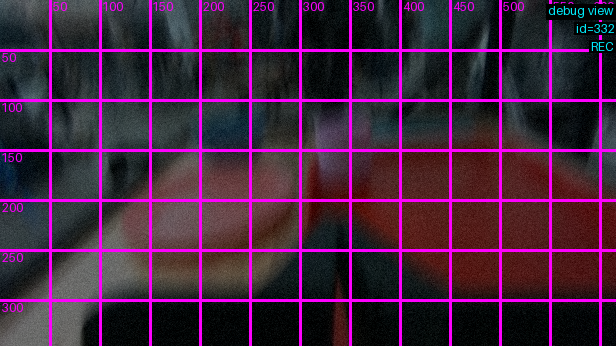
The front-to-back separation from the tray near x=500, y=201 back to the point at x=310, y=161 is 14.1 cm.
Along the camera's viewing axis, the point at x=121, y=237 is 42.8 cm out.
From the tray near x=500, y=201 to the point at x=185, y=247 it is 41.2 cm.
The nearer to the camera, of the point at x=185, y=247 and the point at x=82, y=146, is the point at x=185, y=247.
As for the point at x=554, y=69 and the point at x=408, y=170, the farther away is the point at x=554, y=69.
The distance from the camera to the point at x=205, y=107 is 456.3 cm.
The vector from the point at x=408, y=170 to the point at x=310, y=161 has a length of 16.9 cm.
